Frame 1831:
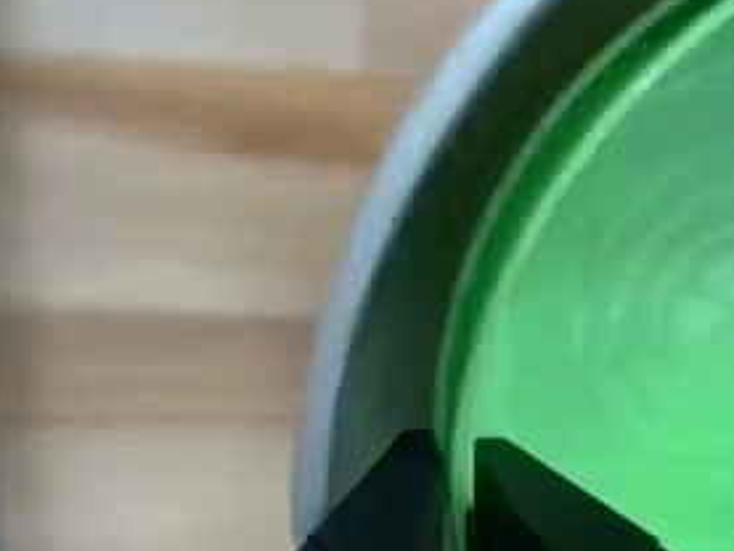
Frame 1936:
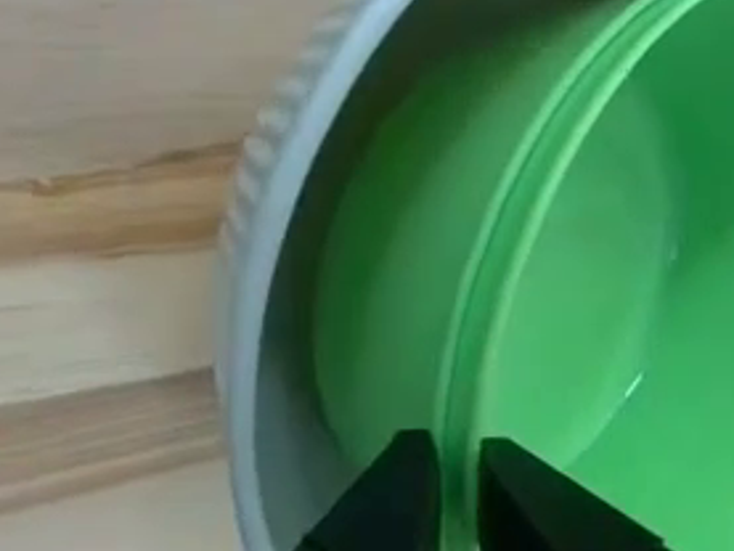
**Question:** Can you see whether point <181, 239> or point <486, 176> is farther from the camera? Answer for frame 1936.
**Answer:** Point <181, 239>

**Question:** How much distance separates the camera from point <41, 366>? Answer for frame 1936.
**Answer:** 175 mm

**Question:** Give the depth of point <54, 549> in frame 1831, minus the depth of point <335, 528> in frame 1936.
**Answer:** 97 mm

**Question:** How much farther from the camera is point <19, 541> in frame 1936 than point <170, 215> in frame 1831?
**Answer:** 24 mm

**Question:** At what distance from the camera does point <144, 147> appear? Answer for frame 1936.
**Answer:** 173 mm

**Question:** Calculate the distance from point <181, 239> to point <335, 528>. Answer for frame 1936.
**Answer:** 113 mm

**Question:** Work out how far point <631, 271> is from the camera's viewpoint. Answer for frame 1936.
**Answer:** 166 mm

